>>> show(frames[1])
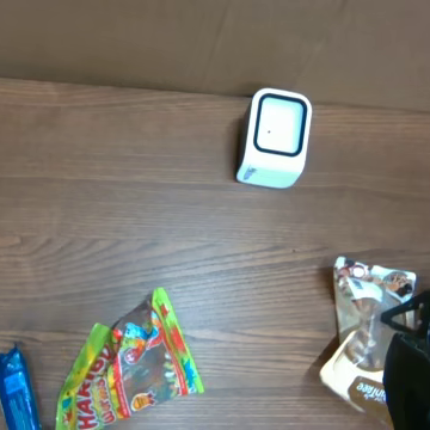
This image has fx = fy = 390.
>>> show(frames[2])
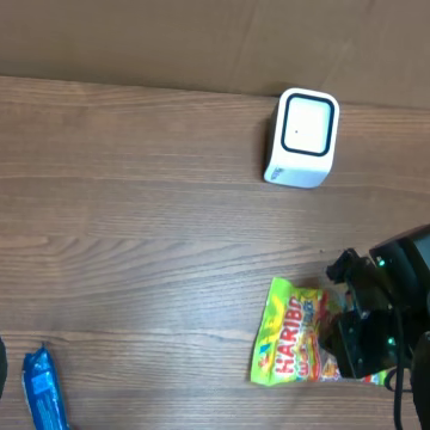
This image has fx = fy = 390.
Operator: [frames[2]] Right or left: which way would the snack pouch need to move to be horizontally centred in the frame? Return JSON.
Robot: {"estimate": "left"}
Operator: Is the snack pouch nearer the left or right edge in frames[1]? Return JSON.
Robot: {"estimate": "left"}
